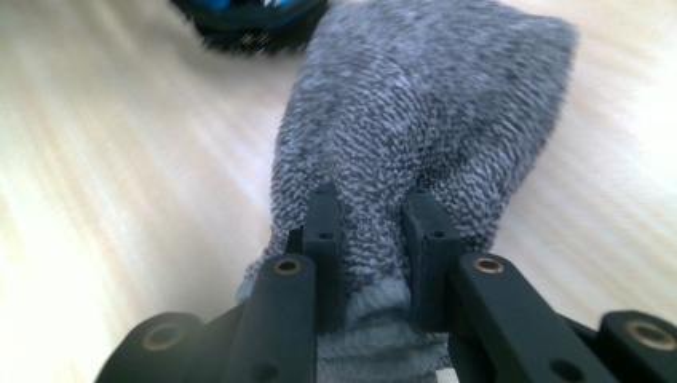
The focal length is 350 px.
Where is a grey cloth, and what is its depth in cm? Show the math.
Position in the image: (423, 107)
Edge pixels: (276, 144), (498, 221)
Apparent span = sqrt((498 - 276)^2 + (221 - 144)^2) = 235 px
Real span ≈ 6.3 cm
Depth = focal length * real span / apparent span = 350 * 6.3 / 235 = 9.4 cm
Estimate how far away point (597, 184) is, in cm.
13.9
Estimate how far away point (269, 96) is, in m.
0.162
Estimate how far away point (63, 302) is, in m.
0.130
